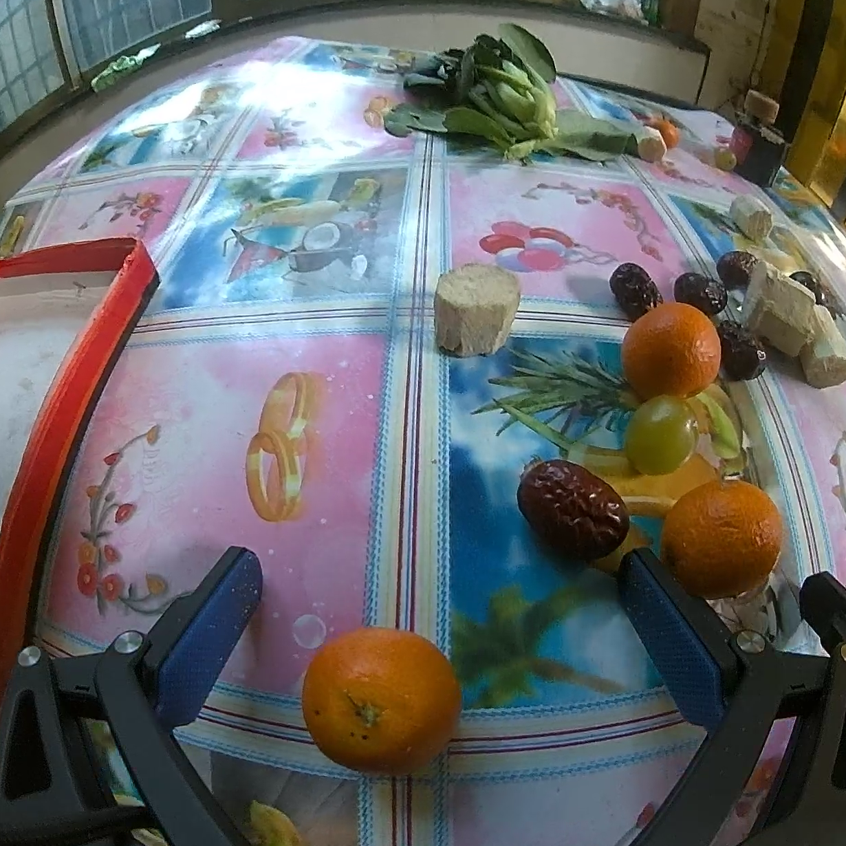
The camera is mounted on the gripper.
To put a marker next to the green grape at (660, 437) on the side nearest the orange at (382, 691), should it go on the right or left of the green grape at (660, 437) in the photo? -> Left.
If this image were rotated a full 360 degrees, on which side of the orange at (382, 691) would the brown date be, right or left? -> Right.
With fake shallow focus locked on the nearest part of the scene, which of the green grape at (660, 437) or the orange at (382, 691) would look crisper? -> The orange.
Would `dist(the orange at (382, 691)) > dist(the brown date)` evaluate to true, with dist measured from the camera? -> No.
